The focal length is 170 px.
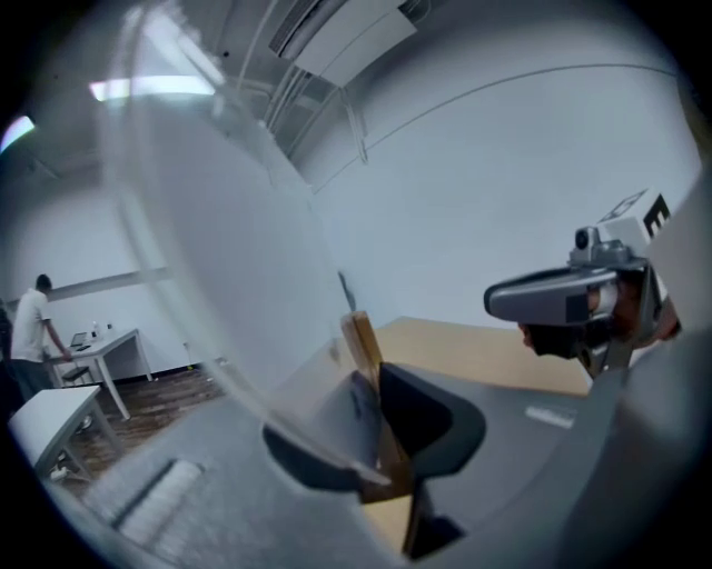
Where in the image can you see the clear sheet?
(201, 289)

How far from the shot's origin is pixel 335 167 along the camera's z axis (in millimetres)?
1509

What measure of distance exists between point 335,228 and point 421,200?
0.949m

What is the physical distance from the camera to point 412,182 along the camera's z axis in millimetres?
974

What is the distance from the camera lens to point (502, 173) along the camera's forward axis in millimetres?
592

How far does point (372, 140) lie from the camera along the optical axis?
44.32 inches

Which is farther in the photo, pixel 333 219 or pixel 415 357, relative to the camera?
pixel 333 219

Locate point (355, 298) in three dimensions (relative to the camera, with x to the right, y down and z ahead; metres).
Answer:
(-0.073, 0.139, 1.566)

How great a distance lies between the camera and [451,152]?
0.749 m

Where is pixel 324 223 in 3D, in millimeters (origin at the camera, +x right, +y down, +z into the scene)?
(-438, -676, 1799)

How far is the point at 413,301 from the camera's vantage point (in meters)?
1.109

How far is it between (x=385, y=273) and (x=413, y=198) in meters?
0.571

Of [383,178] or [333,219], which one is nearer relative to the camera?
[383,178]

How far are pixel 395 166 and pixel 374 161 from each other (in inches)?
9.16

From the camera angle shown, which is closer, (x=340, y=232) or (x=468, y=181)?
(x=468, y=181)

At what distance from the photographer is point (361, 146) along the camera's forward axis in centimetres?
119.4

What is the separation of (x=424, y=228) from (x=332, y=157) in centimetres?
135.6

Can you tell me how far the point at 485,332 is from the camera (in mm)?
727
